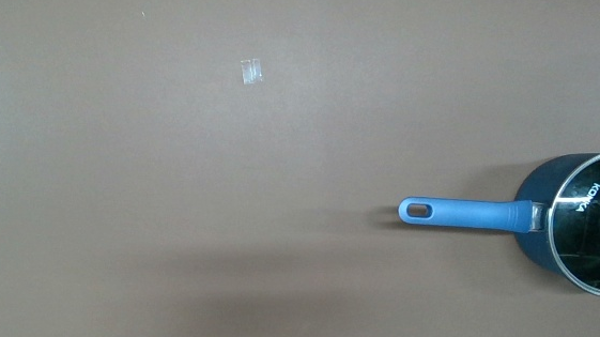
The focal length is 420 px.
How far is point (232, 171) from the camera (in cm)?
54.9
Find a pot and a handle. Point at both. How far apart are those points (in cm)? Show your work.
Pot: pixel (567, 224), depth ≈ 45.9 cm
Handle: pixel (461, 214), depth ≈ 45.2 cm
Offset in the image plane ≈ 12.3 cm
Depth offset = 45.9 - 45.2 = 0.7 cm
Distance = sqrt(offset in the image plane^2 + depth offset^2) = sqrt(12.3^2 + 0.7^2) = 12.3 cm
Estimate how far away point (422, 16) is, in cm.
52.3
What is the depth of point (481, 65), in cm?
52.7
